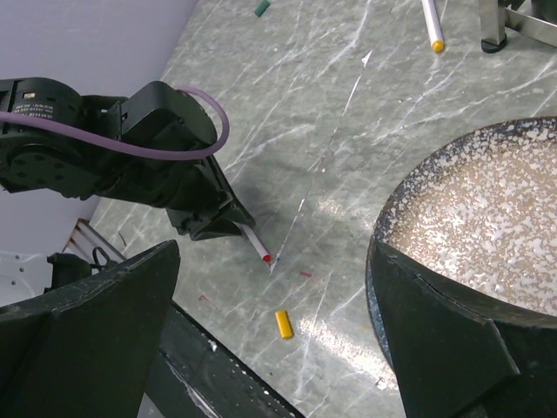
1. Please estimate how far point column 201, row 190 lies from point column 231, row 165. [inches] Tell me briefly.
Just about 6.6 in.
2. Which is the more distant of point column 291, row 124 and point column 541, row 113? Tell me briefly.
Point column 291, row 124.
3. What's the camera's distance to point column 201, row 190? [inches] Tell me briefly.
Roughly 14.7 in.
4. Say how much deeper point column 110, row 216 sits than point column 290, row 109. [inches] Tell me briefly.
Roughly 7.8 in farther from the camera.
5. How far from the camera would you say point column 231, row 165 is? [inches] Tell me briefly.
It's about 21.0 in away.
6. How distant is point column 290, row 109 from point column 244, row 293? [inches] Tell me briefly.
It's about 10.5 in.
7. If I'm looking through this camera, how far away is point column 244, row 293? [inches] Tell me briefly.
17.4 in.
